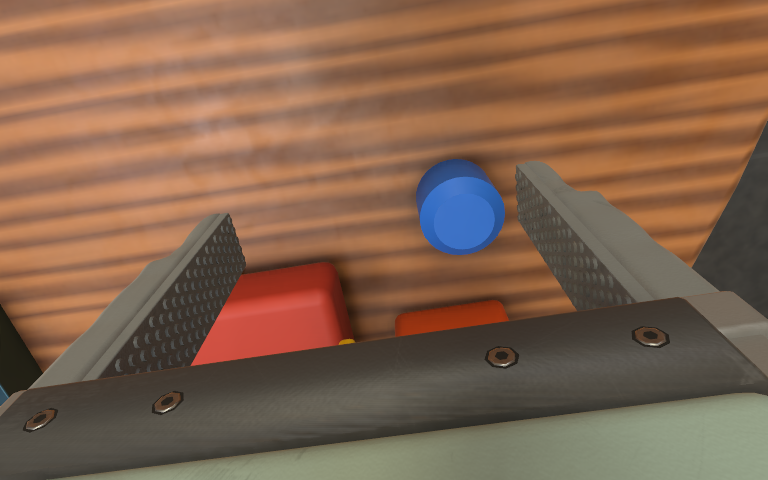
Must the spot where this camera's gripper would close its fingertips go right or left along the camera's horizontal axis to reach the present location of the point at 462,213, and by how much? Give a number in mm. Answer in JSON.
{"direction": "right", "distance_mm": 54}

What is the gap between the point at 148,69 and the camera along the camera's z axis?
0.309 metres

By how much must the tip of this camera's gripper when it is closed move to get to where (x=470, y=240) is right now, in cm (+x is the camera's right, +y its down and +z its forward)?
(6.0, 0.9, 12.4)

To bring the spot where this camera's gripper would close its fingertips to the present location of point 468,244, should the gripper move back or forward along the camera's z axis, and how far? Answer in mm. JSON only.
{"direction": "forward", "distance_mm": 125}

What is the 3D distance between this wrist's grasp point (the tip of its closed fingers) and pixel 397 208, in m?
0.167

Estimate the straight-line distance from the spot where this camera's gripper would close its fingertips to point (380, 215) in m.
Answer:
0.168

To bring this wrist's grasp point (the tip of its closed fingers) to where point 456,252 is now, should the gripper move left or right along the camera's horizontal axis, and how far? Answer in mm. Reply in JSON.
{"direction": "right", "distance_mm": 53}

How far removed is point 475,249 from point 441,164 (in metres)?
0.065

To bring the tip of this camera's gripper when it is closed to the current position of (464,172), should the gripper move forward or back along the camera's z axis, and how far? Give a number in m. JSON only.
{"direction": "forward", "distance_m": 0.121}

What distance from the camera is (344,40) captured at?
0.301 m

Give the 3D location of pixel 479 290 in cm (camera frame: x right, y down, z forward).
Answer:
(7.7, 4.1, 38.2)

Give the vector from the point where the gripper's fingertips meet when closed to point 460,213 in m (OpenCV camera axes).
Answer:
(0.053, -0.008, 0.115)

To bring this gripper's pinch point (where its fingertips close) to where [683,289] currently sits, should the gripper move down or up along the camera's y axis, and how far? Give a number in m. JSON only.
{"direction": "down", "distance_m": 0.019}

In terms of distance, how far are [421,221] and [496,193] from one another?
0.051 m

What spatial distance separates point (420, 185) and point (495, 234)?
0.207 ft

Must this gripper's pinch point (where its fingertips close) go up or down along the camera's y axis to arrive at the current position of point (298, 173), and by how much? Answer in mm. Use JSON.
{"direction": "up", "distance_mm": 39}

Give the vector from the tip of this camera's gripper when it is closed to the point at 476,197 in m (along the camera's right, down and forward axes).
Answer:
(0.062, -0.018, 0.111)

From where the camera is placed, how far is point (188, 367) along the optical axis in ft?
0.258

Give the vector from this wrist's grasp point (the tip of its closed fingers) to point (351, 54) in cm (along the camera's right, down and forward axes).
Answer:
(-1.7, -11.1, 12.0)

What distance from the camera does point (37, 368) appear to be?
0.412 metres
